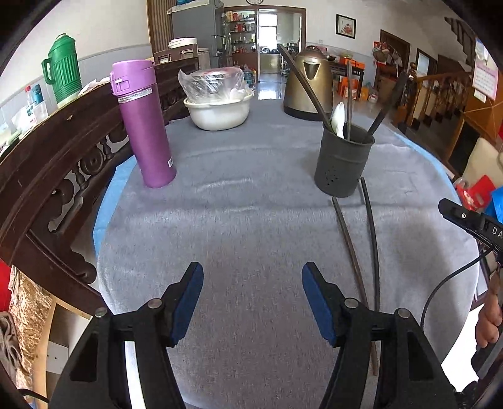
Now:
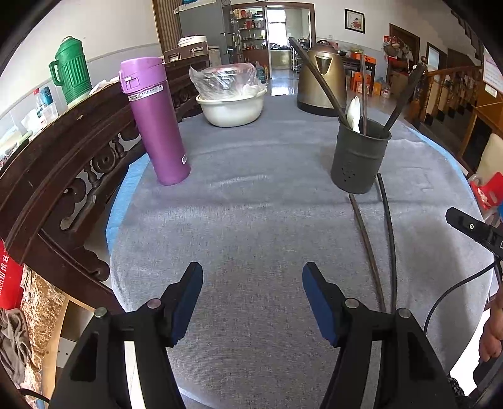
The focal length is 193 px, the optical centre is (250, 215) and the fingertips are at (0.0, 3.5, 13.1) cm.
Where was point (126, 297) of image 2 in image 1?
[114, 298]
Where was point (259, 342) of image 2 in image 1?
[245, 342]
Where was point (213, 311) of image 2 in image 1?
[200, 312]
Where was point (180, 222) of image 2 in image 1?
[166, 224]
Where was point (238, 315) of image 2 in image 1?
[224, 316]
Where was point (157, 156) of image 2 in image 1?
[144, 159]
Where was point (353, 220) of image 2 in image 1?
[336, 223]
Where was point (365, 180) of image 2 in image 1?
[348, 184]
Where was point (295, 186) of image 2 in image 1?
[279, 190]
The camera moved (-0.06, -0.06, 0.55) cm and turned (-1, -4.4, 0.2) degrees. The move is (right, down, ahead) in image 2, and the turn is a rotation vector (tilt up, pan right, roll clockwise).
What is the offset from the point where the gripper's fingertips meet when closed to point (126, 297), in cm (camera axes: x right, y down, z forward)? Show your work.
Same point in image 1: (114, 298)
Lens distortion: too large to triangulate
Estimated depth ≈ 18.7 cm
Right of the camera ≈ -15.2 cm
Down from the camera ≈ 10.1 cm
From the fingertips = (right, down, depth) - fingertips = (-15.2, 10.1, 18.7) - (0.0, 3.5, 13.1) = (-15.2, 6.6, 5.6) cm
Between the fingers? no
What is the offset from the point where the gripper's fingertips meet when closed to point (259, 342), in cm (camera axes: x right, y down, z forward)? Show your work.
Same point in image 1: (245, 342)
Lens distortion: too large to triangulate
Estimated depth ≈ 15.4 cm
Right of the camera ≈ 0.9 cm
Down from the camera ≈ 12.0 cm
From the fingertips = (right, down, depth) - fingertips = (0.9, 12.0, 15.4) - (0.0, 3.5, 13.1) = (0.9, 8.5, 2.3) cm
Between the fingers? no
